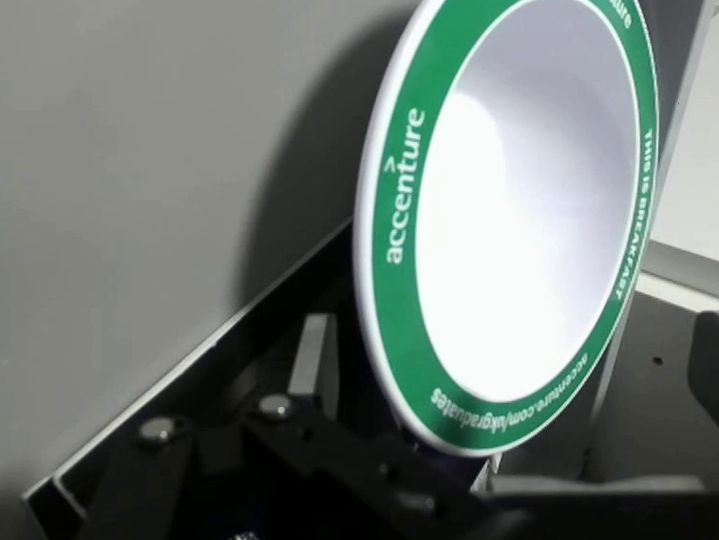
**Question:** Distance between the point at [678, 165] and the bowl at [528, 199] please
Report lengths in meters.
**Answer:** 0.210 meters

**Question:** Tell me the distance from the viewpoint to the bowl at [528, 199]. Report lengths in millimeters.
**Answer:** 253 millimeters

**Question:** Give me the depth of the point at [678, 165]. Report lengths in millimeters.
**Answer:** 407 millimeters

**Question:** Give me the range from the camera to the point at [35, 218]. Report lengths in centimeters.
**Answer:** 12.6 centimeters

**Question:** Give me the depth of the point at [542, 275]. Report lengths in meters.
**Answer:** 0.250 meters

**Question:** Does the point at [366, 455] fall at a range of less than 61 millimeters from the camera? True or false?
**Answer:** false

